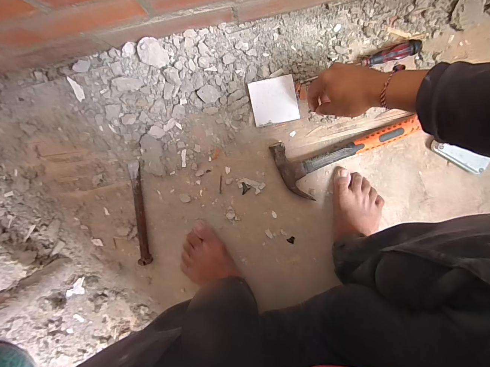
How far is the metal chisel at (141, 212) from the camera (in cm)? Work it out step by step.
Opposite edges: (134, 159), (146, 265)
True size ≈ 20.7 cm
Apparent size = √((146 - 134)² + (265 - 159)²) = 107 px
Focal length ≈ 250 px
Distance from the camera = focal length · true size / apparent size = 250 · 20.7 / 107 = 48.4 cm
